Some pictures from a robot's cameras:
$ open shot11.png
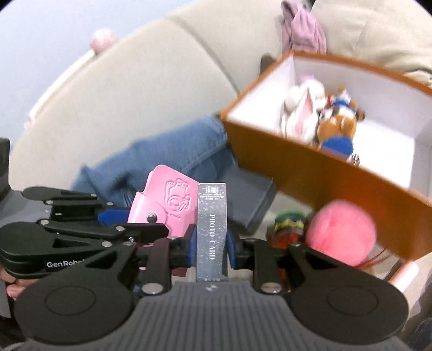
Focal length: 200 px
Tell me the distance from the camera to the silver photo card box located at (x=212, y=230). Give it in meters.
0.123
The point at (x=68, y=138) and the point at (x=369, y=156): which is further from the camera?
point at (x=68, y=138)
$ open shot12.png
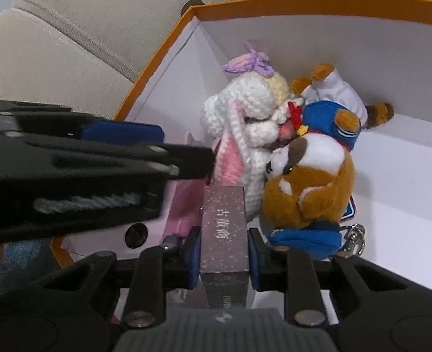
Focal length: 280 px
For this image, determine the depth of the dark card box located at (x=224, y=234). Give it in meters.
0.118
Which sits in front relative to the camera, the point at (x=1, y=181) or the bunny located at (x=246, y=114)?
point at (x=1, y=181)
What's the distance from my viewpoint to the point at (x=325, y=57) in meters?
0.172
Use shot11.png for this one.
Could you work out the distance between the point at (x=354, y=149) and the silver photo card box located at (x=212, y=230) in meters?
0.271
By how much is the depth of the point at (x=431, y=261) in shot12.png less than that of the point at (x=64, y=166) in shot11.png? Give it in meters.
0.179
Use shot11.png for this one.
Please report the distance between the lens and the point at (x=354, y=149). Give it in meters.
0.256
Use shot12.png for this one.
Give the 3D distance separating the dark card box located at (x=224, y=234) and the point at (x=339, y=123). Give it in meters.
0.102
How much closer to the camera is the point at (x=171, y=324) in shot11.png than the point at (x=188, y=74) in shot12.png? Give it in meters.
0.186
